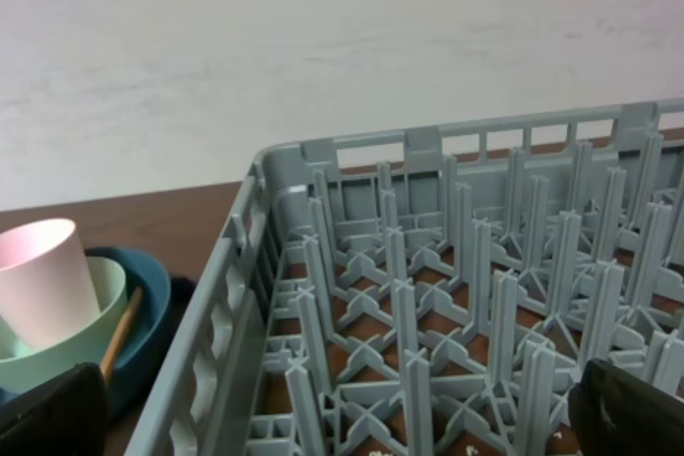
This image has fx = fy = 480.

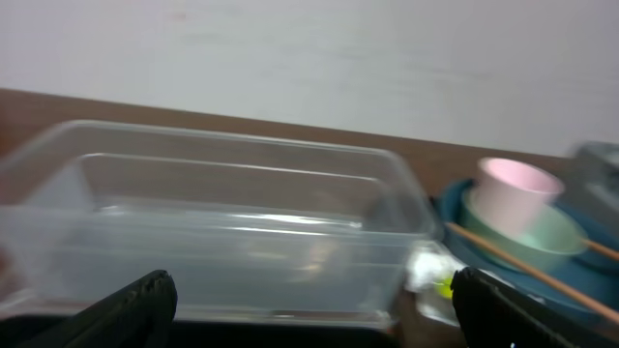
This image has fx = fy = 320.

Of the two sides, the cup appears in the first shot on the left.
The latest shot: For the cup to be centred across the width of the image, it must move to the left.
